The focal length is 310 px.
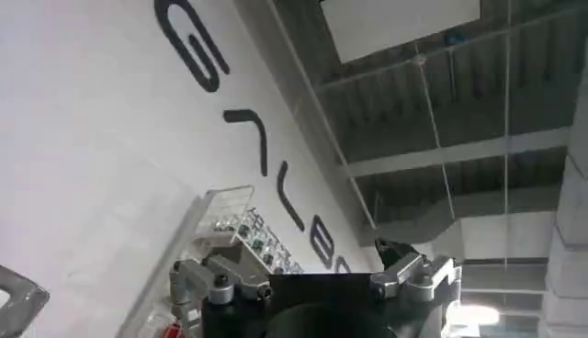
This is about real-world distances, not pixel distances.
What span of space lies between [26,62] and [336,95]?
5.455ft

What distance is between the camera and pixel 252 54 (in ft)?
4.10

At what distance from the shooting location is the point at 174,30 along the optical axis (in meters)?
0.89

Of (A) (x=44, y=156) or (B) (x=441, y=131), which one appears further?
(B) (x=441, y=131)

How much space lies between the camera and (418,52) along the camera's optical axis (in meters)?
1.65

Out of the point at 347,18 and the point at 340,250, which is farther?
the point at 340,250

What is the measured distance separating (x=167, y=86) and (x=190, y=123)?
11.7cm

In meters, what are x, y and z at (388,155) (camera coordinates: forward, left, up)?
(1.890, -0.562, 0.120)

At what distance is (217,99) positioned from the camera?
101.4cm

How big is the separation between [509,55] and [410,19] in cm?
68.5

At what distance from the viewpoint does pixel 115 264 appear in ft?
2.11

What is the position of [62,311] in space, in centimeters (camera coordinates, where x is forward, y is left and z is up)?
(54.7, 42.8, -24.8)

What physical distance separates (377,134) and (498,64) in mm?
758

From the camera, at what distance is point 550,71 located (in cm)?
153.7

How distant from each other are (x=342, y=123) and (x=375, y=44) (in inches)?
29.36

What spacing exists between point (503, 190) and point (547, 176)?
25.1 cm

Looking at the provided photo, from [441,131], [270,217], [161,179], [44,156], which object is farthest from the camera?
[441,131]

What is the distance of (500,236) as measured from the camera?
6.818 ft

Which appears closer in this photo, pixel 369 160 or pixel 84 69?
pixel 84 69

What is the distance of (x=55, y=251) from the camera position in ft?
1.81

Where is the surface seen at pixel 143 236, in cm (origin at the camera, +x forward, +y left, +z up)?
(71.0, 36.1, -14.4)

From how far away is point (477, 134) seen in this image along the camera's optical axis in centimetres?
165.0

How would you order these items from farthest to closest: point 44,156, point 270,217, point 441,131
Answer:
point 441,131 → point 270,217 → point 44,156
